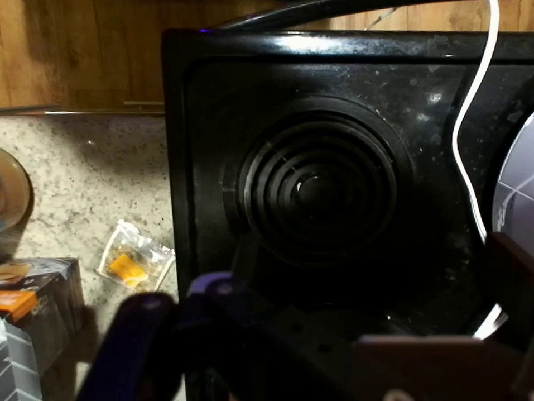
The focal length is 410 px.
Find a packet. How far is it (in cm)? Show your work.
Location: (135, 263)
Edge pixels: (106, 244), (166, 273)
Span in the image = √((166 - 106)² + (273 - 244)²) = 67 px
Real span ≈ 7.3 cm
Depth = focal length × real span / span in the image = 410 × 7.3 / 67 = 44.7 cm
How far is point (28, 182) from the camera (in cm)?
44.2
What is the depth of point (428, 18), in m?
1.177
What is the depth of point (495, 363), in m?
0.089
